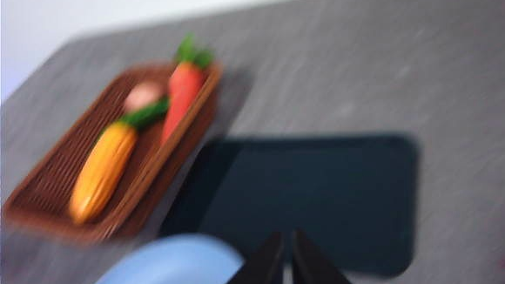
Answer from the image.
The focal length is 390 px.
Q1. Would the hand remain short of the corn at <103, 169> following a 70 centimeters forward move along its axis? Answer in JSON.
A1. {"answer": false}

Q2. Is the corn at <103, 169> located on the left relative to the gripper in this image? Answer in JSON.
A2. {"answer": true}

